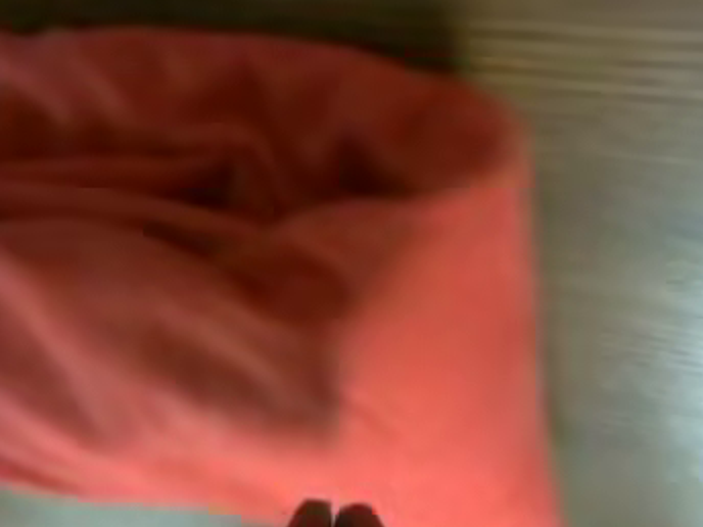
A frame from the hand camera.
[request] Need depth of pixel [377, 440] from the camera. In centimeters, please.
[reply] 13.5 cm
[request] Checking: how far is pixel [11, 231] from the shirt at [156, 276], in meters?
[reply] 0.032 m
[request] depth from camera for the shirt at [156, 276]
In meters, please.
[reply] 0.125 m
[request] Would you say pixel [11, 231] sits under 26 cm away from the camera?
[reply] yes
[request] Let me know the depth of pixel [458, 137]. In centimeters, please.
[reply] 12.1 cm
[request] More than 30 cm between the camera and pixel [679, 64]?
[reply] no
